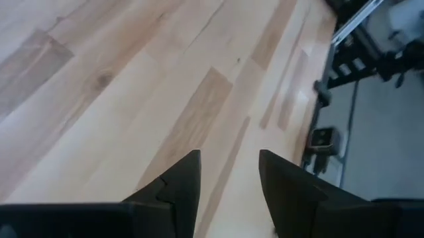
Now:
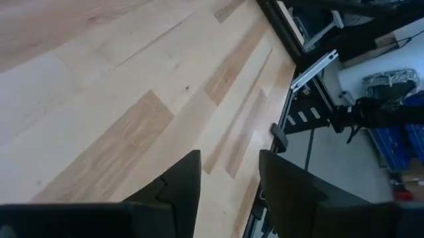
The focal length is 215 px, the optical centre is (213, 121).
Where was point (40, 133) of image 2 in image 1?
[150, 108]
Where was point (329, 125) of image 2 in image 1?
[376, 73]
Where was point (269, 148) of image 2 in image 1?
[313, 105]
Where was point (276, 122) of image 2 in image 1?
[319, 79]
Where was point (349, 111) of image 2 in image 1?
[397, 57]
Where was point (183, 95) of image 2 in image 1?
[237, 66]
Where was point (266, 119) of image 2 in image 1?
[309, 77]
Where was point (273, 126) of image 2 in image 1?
[316, 83]
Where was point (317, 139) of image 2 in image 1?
[361, 90]
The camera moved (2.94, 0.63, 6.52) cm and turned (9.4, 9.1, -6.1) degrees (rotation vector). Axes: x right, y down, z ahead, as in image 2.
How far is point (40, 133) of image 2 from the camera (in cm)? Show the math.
Match in image 1: (150, 108)
Lens distortion: small
Without the rotation = (150, 108) rotated by (-9.4, -9.1, 6.1) degrees = (111, 135)
Disparity in x = 111 − 40 = 71 px
Pixels from centre = 111 − 213 = -102 px
Depth = (focal length × move right − pixels from centre × move ahead) / disparity = (215 × 2.94 − (-102) × 6.52) / 71 = (632.1 − (-665.04)) / 71 = 1297.14 / 71 = 18.3 cm
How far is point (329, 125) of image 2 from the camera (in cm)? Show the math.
Match in image 1: (376, 73)
Lens distortion: small
Without the rotation = (376, 73) rotated by (-9.4, -9.1, 6.1) degrees = (328, 126)
Disparity in x = 328 − 329 = -1 px, too small to triangulate
Depth ≈ 70.9 cm
